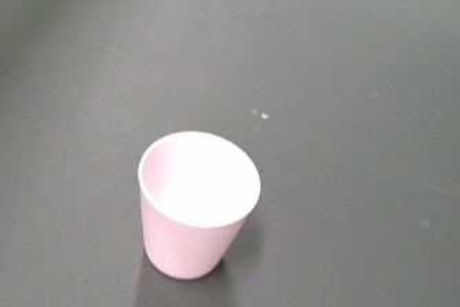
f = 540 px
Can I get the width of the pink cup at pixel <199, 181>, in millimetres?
Looks like 71 mm.
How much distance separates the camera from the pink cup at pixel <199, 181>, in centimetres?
About 36.9 cm.
